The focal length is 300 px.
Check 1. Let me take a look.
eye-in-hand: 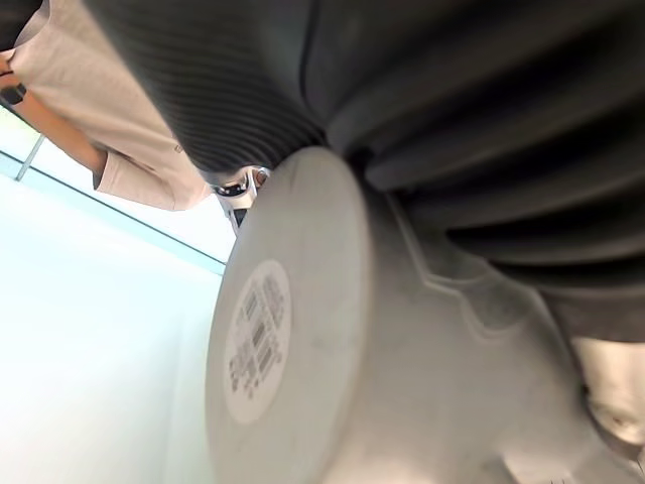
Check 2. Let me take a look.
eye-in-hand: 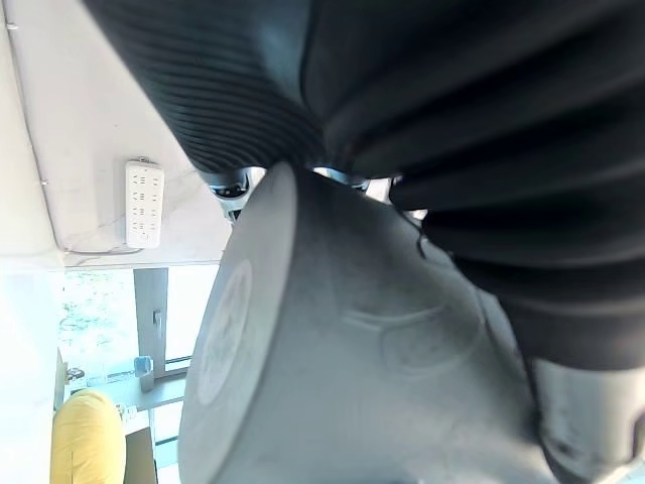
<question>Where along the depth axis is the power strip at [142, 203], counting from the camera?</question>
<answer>27.2 inches.</answer>
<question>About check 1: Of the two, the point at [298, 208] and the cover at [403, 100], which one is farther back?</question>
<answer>The point at [298, 208].</answer>
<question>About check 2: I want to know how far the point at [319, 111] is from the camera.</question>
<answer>2.8 inches.</answer>
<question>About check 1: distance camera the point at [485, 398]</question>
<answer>2.6 inches.</answer>
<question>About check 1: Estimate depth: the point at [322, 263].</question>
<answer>2.8 inches.</answer>
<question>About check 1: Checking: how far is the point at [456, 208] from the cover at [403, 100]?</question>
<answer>0.9 inches.</answer>
